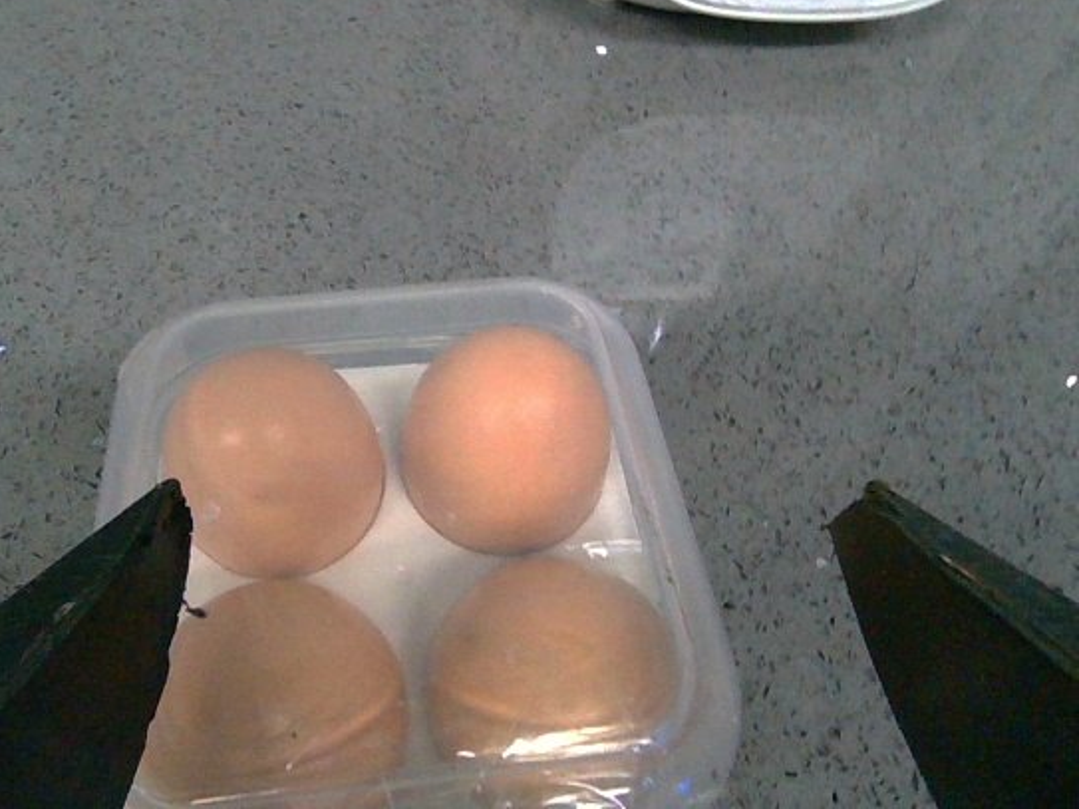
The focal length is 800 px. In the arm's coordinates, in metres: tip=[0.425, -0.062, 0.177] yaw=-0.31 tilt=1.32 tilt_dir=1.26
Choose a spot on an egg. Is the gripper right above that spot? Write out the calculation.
Egg: pixel (273, 450)
Where the gripper would land: (495, 612)
Error right in the picture ≈ -0.037 m
Error up in the picture ≈ 0.025 m
Picture right, in the arm's axes = (cos(yaw), sin(yaw)) = (cos(-0.31), sin(-0.31)) = (0.952, -0.305)
Picture up, in the arm's axes = (-sin(yaw), cos(yaw)) = (0.305, 0.952)
Move = error right × picture right + error up × picture up = -0.037 × (0.952, -0.305) + 0.025 × (0.305, 0.952) = (-0.028, 0.035) m
Goal = tip + move = (0.425, -0.062) + (-0.028, 0.035) = (0.397, -0.027) m
Length of the move = √((-0.028)² + 0.035²) = 0.045 m
Lined up (within 0.02 m)? 0.045 ≥ 0.02, so no
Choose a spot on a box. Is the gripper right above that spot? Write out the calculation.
Box: pixel (406, 579)
Where the gripper would land: (495, 612)
Error right in the picture ≈ -0.015 m
Error up in the picture ≈ 0.016 m
Picture right, in the arm's axes = (cos(yaw), sin(yaw)) = (cos(-0.31), sin(-0.31)) = (0.952, -0.305)
Picture up, in the arm's axes = (-sin(yaw), cos(yaw)) = (0.305, 0.952)
Move = error right × picture right + error up × picture up = -0.015 × (0.952, -0.305) + 0.016 × (0.305, 0.952) = (-0.009, 0.020) m
Goal = tip + move = (0.425, -0.062) + (-0.009, 0.020) = (0.416, -0.042) m
Length of the move = √((-0.009)² + 0.020²) = 0.022 m
Lined up (within 0.02 m)? 0.022 ≥ 0.02, so no
